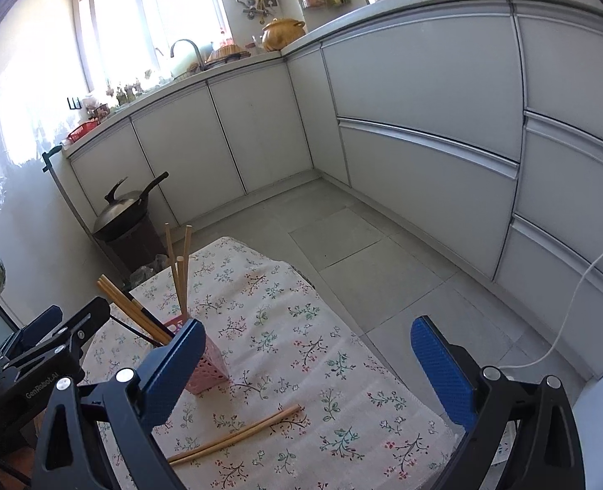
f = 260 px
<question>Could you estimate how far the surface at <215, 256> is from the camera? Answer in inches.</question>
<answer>Roughly 23.8 inches from the viewpoint.</answer>
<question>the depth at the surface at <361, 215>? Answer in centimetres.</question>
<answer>Maybe 108.5 centimetres.</answer>
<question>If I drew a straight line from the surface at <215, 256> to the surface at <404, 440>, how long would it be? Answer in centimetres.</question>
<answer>Around 54.6 centimetres.</answer>
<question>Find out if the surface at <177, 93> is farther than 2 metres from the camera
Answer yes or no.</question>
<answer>no</answer>
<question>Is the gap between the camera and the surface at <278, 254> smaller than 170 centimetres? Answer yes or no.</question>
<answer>yes</answer>
